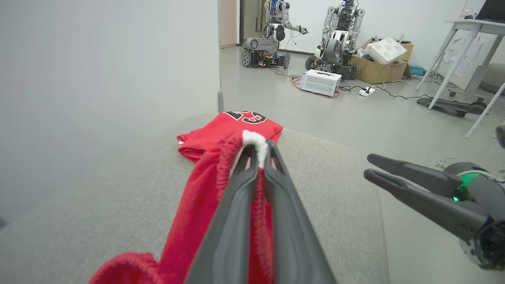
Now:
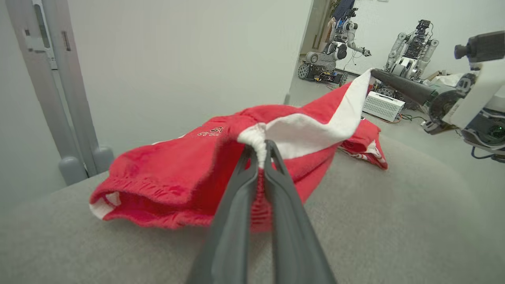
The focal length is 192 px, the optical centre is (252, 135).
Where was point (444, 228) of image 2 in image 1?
hidden
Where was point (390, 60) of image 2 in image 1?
[325, 35]
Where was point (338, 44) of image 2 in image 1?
[275, 26]
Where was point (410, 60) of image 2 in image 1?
[342, 33]
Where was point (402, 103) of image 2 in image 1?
[339, 76]
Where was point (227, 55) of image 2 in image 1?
[124, 72]
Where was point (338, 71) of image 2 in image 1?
[282, 52]
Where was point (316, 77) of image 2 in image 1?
[260, 63]
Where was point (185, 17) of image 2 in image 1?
[48, 45]
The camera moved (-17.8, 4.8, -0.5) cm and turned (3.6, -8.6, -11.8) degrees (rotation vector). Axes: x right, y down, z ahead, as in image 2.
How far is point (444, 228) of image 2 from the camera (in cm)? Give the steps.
Same point in image 1: hidden, so can't triangulate
Depth by eye ≈ 24.7 cm
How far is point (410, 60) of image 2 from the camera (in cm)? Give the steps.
Same point in image 1: (342, 33)
Lens distortion: too large to triangulate
Depth by eye ≈ 196.6 cm
